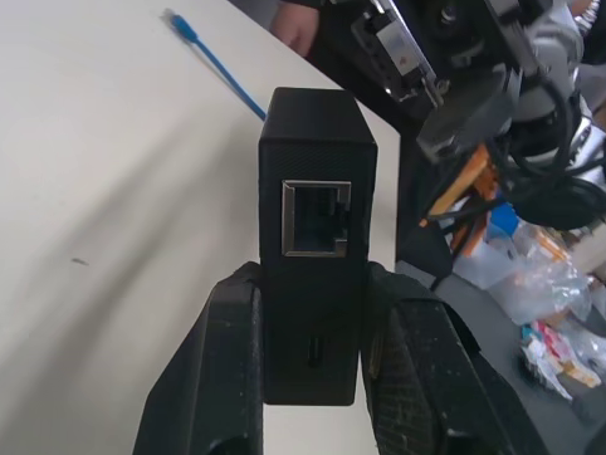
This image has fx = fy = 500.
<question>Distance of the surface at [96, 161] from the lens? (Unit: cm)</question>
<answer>24.1 cm.</answer>
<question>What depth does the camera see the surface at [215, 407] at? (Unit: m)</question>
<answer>0.061 m.</answer>
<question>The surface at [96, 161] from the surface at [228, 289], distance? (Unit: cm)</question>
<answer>18.5 cm.</answer>
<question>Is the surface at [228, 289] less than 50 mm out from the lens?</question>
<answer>No.</answer>
